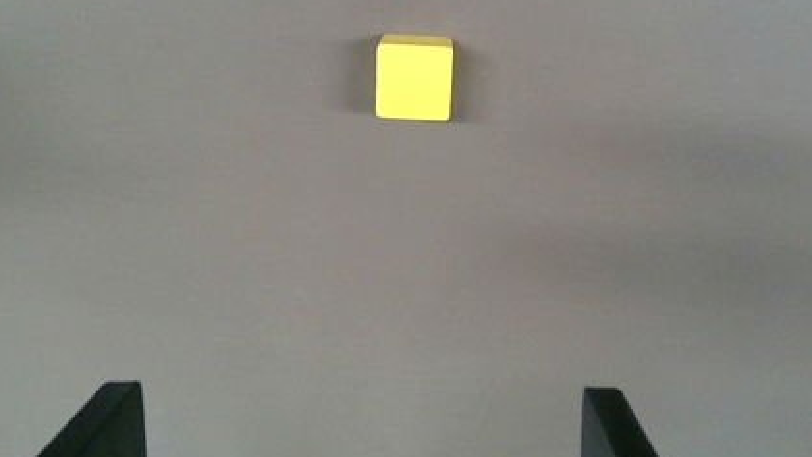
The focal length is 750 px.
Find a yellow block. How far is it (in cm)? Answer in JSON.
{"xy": [411, 62], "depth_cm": 49.9}
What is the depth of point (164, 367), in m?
0.62
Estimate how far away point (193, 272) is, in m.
0.59
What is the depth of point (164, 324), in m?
0.61
